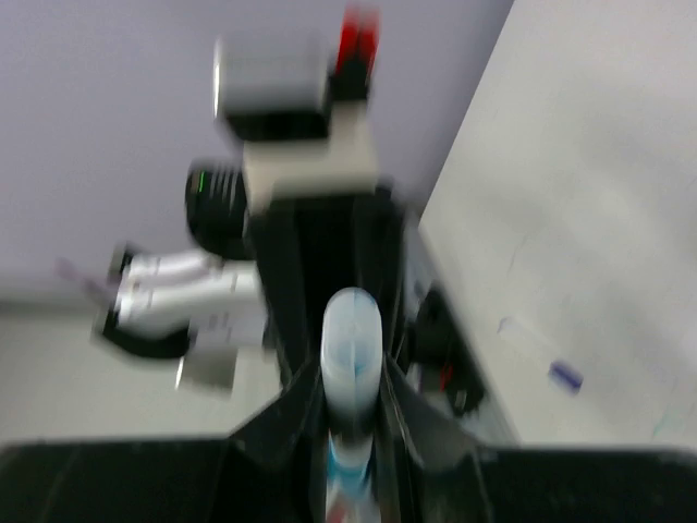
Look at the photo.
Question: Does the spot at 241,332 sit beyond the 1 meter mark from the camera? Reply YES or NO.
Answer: NO

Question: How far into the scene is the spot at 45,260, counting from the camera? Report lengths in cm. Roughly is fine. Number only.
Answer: 76

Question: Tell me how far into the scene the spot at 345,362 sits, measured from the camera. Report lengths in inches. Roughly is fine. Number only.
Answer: 4

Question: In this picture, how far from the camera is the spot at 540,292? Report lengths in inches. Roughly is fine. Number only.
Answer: 18

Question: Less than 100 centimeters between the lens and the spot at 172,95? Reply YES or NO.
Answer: YES

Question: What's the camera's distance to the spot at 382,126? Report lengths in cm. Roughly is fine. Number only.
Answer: 69

